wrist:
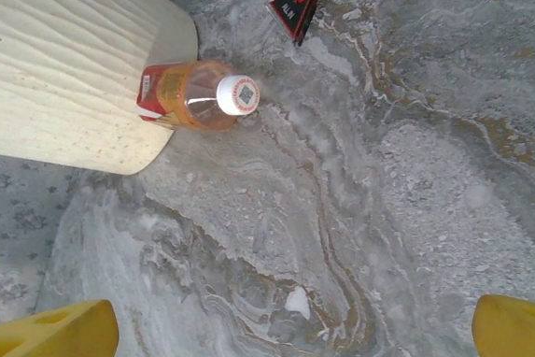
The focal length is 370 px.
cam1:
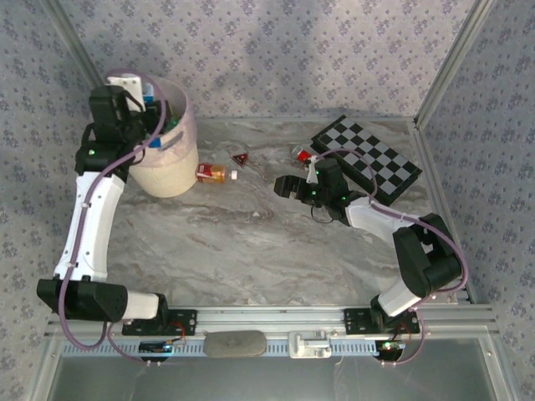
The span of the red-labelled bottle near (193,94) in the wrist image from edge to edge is 2.1 inches.
